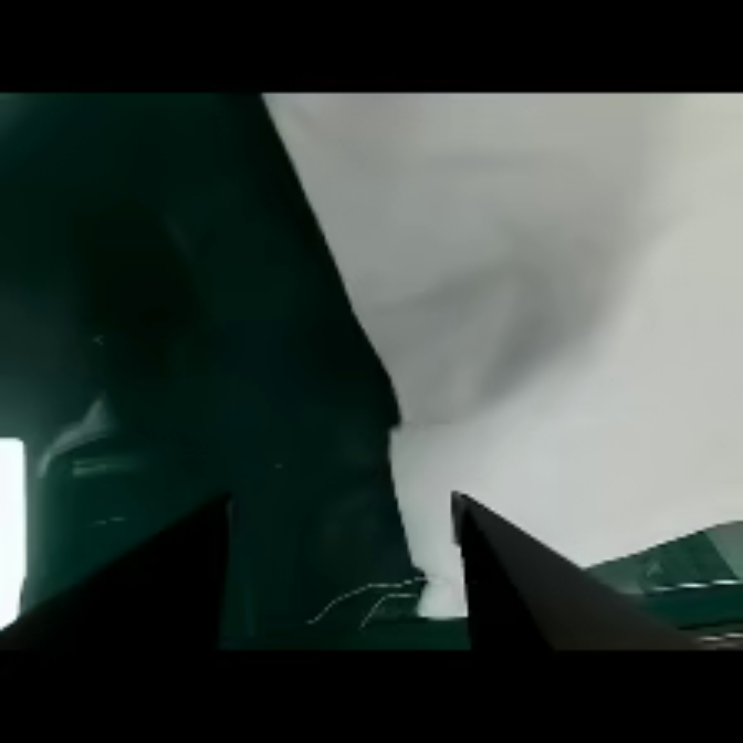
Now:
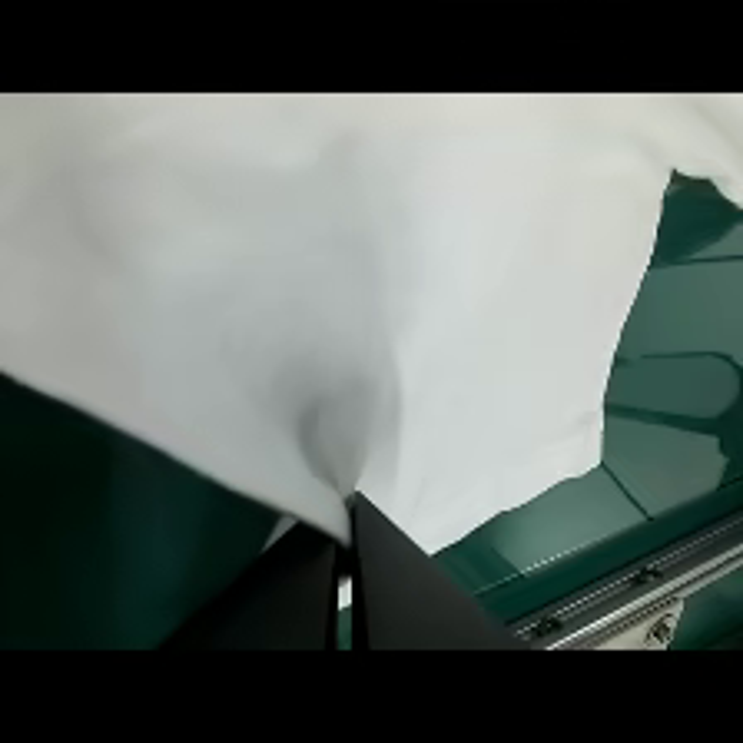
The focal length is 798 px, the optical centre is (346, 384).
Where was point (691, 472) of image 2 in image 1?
out of view
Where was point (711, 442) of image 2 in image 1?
out of view
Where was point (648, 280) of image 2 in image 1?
out of view
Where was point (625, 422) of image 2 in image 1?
out of view
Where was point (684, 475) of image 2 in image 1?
out of view
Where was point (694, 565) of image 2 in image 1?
out of view
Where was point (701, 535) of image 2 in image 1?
out of view
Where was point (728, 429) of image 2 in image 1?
out of view
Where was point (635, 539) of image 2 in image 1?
out of view
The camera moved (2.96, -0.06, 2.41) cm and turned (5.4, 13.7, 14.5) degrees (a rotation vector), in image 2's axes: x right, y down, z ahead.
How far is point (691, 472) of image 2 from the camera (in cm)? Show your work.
Same point in image 1: out of view, so can't triangulate
Depth by eye ≈ 38.4 cm
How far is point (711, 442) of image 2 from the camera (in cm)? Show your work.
Same point in image 1: out of view, so can't triangulate
Depth by eye ≈ 38.1 cm
